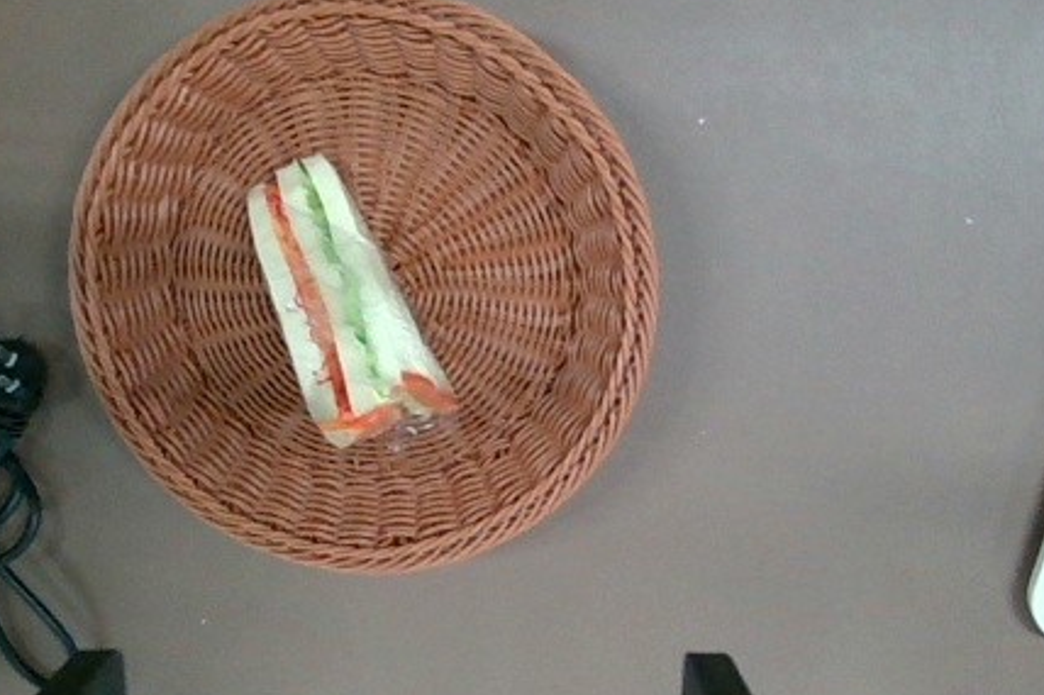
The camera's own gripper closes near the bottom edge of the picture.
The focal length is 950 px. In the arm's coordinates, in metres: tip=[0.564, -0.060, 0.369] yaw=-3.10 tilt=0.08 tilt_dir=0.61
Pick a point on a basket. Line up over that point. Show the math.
Basket: pixel (489, 174)
Spot straight below the gripper: (498, 324)
Error right in the picture: about -0.005 m
Error up in the picture: about 0.079 m
Picture right, in the arm's axes = (cos(yaw), sin(yaw)) = (cos(-3.10), sin(-3.10)) = (-0.999, -0.042)
Picture up, in the arm's axes = (-sin(yaw), cos(yaw)) = (0.042, -0.999)
Move = error right * picture right + error up * picture up = -0.005 * (-0.999, -0.042) + 0.079 * (0.042, -0.999) = (0.008, -0.079) m
New position = tip + move = (0.564, -0.060) + (0.008, -0.079) = (0.572, -0.139) m
Length of the move = sqrt(0.008^2 + (-0.079)^2) = 0.079 m
Already lined up (within 0.02 m)? 0.079 >= 0.02, so no
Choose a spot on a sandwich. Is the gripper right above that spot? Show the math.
Sandwich: pixel (369, 376)
Spot straight below the gripper: (498, 324)
Error right in the picture: about -0.052 m
Error up in the picture: about -0.005 m
Picture right, in the arm's axes = (cos(yaw), sin(yaw)) = (cos(-3.10), sin(-3.10)) = (-0.999, -0.042)
Picture up, in the arm's axes = (-sin(yaw), cos(yaw)) = (0.042, -0.999)
Move = error right * picture right + error up * picture up = -0.052 * (-0.999, -0.042) + (-0.005) * (0.042, -0.999) = (0.052, 0.007) m
New position = tip + move = (0.564, -0.060) + (0.052, 0.007) = (0.616, -0.053) m
Length of the move = sqrt(0.052^2 + 0.007^2) = 0.052 m
Lined up (within 0.02 m)? 0.052 >= 0.02, so no
